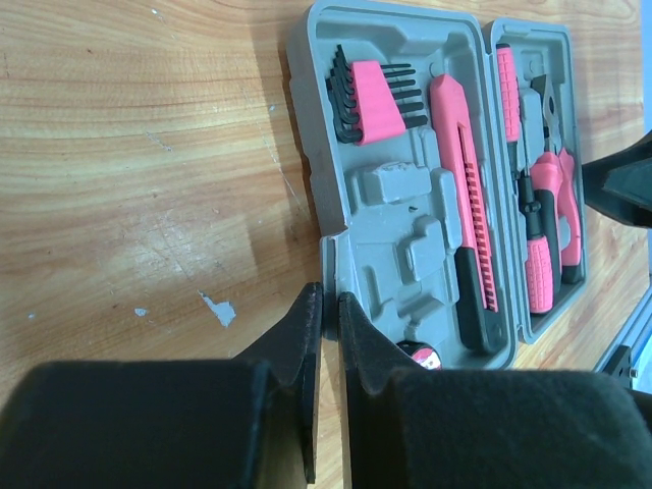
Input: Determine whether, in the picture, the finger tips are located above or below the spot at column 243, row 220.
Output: below
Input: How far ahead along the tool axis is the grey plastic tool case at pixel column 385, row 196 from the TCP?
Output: roughly 44 mm
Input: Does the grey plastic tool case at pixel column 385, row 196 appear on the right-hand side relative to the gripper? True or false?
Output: true
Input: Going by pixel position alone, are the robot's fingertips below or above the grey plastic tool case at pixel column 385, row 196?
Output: below
